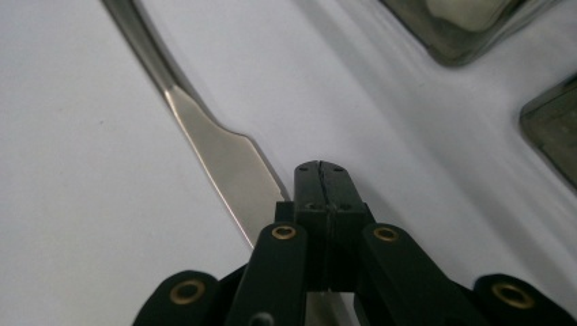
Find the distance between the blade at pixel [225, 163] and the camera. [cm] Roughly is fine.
Around 12 cm

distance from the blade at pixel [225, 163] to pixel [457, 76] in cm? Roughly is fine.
Around 10 cm

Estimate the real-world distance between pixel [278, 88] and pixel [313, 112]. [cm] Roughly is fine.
Around 2 cm

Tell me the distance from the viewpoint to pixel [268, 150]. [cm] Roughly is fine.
Around 12 cm

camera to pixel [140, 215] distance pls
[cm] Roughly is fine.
Around 12 cm

